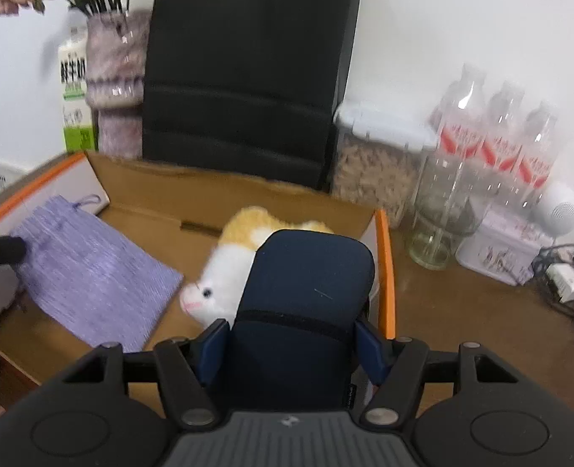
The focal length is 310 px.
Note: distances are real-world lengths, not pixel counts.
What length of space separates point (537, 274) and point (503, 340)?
168 mm

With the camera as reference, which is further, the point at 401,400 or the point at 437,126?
the point at 437,126

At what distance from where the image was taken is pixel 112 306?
213 mm

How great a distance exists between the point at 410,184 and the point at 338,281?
244mm

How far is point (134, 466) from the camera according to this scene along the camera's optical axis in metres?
0.036

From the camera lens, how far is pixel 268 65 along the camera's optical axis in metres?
0.310

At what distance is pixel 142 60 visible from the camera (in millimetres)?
361

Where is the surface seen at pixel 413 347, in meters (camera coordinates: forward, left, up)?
(0.086, -0.039, -0.035)

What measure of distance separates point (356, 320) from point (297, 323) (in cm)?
2.7

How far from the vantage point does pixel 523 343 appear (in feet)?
0.803

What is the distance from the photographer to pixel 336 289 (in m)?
0.138

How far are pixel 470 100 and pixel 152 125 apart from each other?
0.418 metres

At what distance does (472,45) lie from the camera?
309 millimetres

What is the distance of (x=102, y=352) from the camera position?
7.6cm

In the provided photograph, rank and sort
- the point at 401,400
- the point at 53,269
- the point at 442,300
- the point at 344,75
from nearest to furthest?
the point at 401,400 < the point at 53,269 < the point at 442,300 < the point at 344,75

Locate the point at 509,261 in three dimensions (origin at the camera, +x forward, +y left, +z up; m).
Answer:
(0.311, -0.272, -0.030)

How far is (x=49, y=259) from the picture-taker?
0.192m

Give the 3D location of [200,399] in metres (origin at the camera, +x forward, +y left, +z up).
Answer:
(0.061, 0.020, -0.037)

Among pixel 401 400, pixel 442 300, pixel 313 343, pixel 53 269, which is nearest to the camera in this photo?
pixel 401 400

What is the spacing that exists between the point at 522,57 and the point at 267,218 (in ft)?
1.353

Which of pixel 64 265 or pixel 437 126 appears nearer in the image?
pixel 64 265

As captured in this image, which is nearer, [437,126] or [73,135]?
[437,126]

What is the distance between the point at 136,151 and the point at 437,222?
439 millimetres
